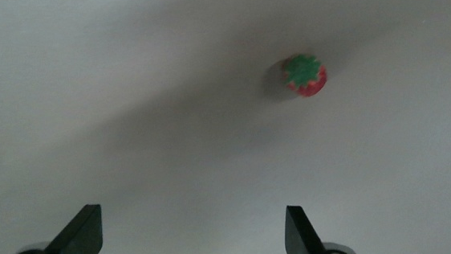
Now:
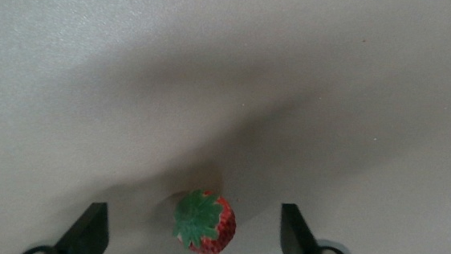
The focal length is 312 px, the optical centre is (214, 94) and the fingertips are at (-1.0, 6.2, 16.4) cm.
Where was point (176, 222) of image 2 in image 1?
[289, 73]
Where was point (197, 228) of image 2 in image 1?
[306, 75]
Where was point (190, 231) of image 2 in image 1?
[301, 77]
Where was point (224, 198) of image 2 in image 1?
[319, 59]
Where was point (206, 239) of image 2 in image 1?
[312, 81]
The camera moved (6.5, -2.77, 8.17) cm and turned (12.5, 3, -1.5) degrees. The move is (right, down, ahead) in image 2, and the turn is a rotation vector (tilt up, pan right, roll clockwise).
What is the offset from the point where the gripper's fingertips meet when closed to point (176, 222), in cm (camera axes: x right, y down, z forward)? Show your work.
Same point in image 1: (289, 73)
Lens distortion: small
Without the rotation = (289, 73) rotated by (-12.5, -3, 1.5) degrees = (272, 143)
Disparity in x = 272 - 176 = 96 px
Pixels from centre = 272 - 214 = 58 px
Depth = (focal length * move right - pixels from centre * move ahead) / disparity = (312 * 6.5 - 58 * 8.17) / 96 = (2028 - 473.86) / 96 = 1554.14 / 96 = 16.2 cm
Right of the camera = (x - centre x) * depth / focal length = (176 - 214) * 16.2 / 312 = -2.0 cm
Down from the camera = (y - centre y) * depth / focal length = (222 - 94) * 16.2 / 312 = 6.6 cm
Offset = (right, down, depth) - fingertips = (-2.0, 6.6, 16.2) - (-1.0, 6.2, 16.4) = (-1.0, 0.4, -0.2) cm
Would closing now pinch that exact spot? yes
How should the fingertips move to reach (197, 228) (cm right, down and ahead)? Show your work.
Same point in image 1: (306, 75)
Lens distortion: small
Without the rotation = (306, 75) rotated by (-12.5, -3, 1.5) degrees = (289, 146)
Disparity in x = 289 - 197 = 92 px
Pixels from centre = 289 - 214 = 75 px
Depth = (focal length * move right - pixels from centre * move ahead) / disparity = (312 * 6.5 - 75 * 8.17) / 92 = (2028 - 612.75) / 92 = 1415.25 / 92 = 15.4 cm
Right of the camera = (x - centre x) * depth / focal length = (197 - 214) * 15.4 / 312 = -0.8 cm
Down from the camera = (y - centre y) * depth / focal length = (228 - 94) * 15.4 / 312 = 6.6 cm
Offset = (right, down, depth) - fingertips = (-0.8, 6.6, 15.4) - (-1.0, 6.2, 16.4) = (0.2, 0.4, -1.0) cm
Would closing now pinch that exact spot? yes
